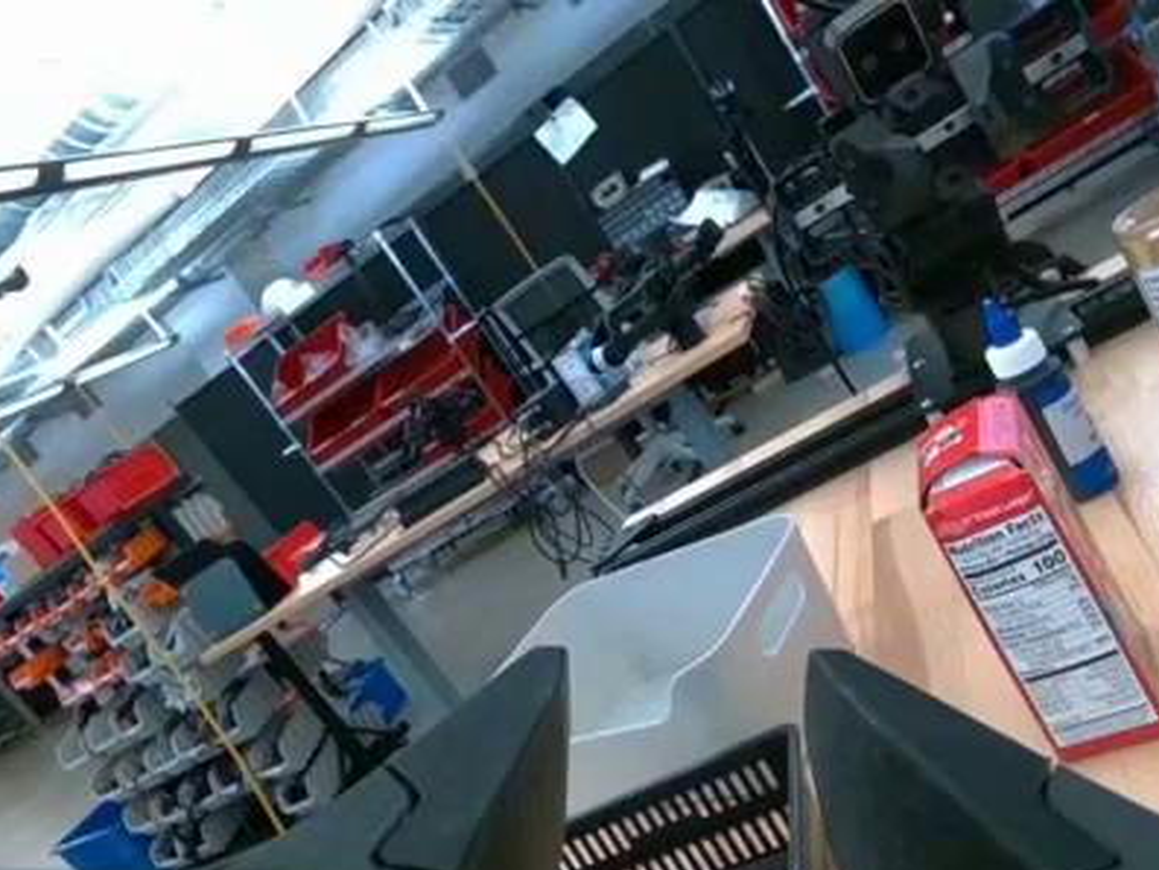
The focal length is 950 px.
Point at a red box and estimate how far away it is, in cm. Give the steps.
Pixel: (996, 506)
Opposite edges: (949, 416), (1120, 742)
Apparent span = sqrt((1120 - 949)^2 + (742 - 416)^2) = 368 px
Physical span: about 13.4 cm
Depth = focal length * physical span / apparent span = 950 * 13.4 / 368 = 34.6 cm
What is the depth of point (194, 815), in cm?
311.1
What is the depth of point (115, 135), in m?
4.125
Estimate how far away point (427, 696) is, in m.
3.127
